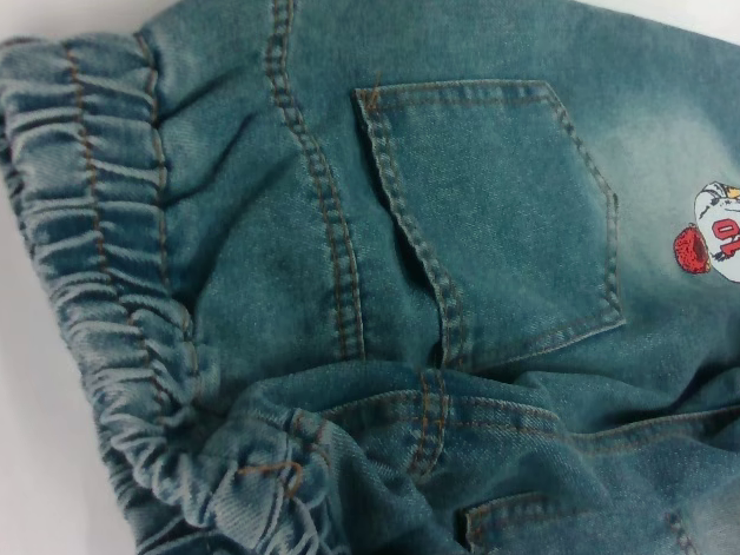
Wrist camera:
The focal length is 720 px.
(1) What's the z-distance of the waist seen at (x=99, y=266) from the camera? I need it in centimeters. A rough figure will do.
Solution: ~20 centimeters.
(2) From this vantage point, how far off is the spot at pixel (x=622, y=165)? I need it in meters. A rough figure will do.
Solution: ~0.35 meters.
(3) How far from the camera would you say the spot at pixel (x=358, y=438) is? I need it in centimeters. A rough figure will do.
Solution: ~22 centimeters.
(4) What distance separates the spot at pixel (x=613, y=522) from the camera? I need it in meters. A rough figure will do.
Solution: ~0.29 meters.
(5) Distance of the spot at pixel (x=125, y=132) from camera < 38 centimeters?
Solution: Yes.
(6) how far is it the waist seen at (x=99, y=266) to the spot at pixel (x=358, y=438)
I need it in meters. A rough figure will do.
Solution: ~0.09 meters.
